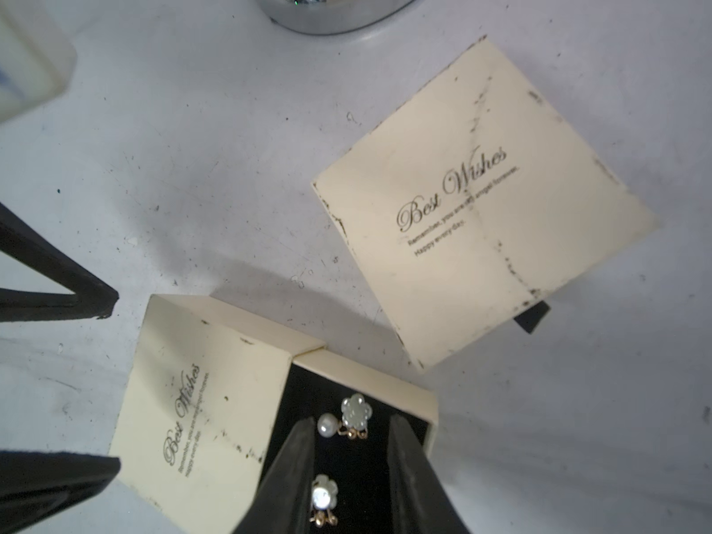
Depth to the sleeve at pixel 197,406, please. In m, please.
Its depth is about 0.121 metres.
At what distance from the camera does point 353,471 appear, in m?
About 0.107 metres from the camera.
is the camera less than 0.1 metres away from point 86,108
no
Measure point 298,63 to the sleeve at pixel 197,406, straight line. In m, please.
Roughly 0.173 metres in a straight line.
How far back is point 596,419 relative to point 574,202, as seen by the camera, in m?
About 0.023 metres further away.
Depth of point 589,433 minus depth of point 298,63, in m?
Depth difference is -0.058 metres.
